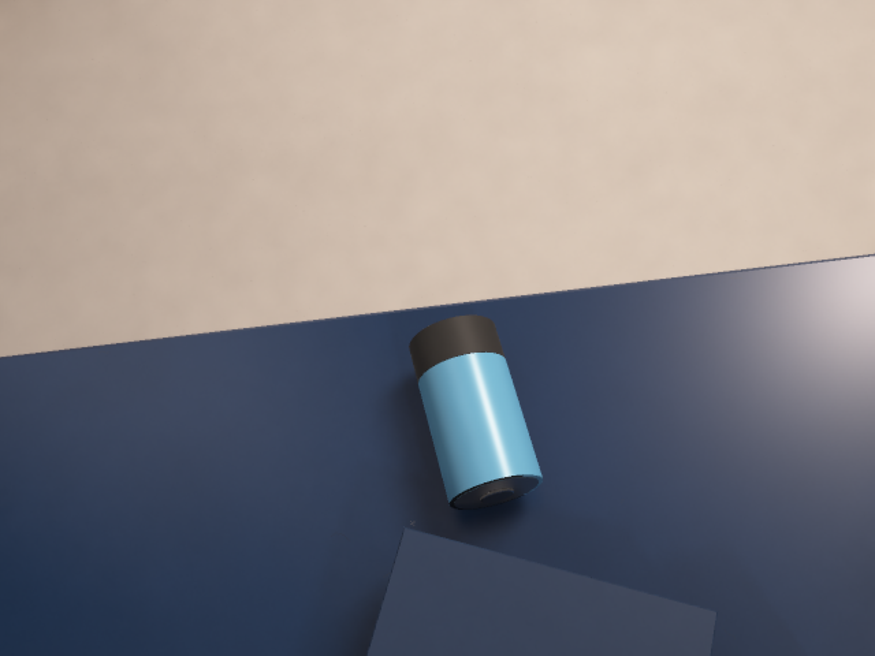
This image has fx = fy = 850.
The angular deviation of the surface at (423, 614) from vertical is 90°.
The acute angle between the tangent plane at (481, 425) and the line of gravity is 86°.
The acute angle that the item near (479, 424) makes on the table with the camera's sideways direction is 76°.
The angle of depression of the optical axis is 64°.
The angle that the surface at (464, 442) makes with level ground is 22°.
